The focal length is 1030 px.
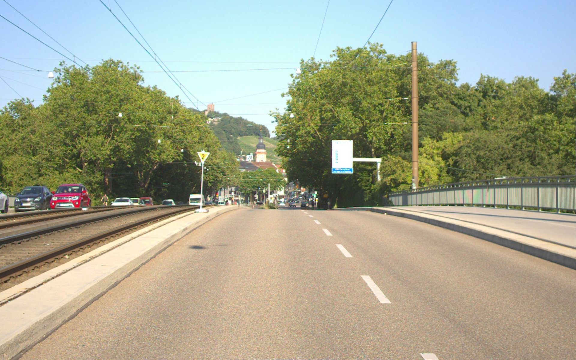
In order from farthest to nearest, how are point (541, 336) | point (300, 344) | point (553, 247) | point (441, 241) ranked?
point (441, 241)
point (553, 247)
point (541, 336)
point (300, 344)

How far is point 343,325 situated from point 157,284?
3703mm

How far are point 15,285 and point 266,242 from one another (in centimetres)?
822

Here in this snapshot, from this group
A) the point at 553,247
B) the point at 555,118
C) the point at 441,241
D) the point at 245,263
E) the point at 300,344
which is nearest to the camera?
the point at 300,344

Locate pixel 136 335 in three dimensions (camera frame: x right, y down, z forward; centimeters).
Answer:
(-134, 142, 923)

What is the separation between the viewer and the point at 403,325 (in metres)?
9.82

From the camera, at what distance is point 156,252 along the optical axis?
16.2m

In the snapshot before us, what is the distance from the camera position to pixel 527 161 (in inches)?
3014

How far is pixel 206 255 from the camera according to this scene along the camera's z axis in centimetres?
1699

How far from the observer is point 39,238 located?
2038 centimetres

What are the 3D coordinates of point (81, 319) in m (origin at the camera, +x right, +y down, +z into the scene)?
(-1.97, 1.37, 9.88)

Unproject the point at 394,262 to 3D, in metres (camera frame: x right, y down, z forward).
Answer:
(1.71, 1.35, 16.29)

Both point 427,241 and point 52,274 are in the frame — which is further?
point 427,241

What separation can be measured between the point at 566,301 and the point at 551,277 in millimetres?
2726

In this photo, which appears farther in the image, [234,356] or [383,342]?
[383,342]

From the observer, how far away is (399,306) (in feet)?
36.4

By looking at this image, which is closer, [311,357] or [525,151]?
[311,357]

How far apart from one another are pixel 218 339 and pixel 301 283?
422 centimetres

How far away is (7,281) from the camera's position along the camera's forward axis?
40.9ft

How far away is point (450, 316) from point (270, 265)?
524 centimetres

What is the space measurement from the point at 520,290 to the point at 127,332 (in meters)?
5.53

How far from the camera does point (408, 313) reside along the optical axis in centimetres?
1064

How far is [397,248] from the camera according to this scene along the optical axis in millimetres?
19176
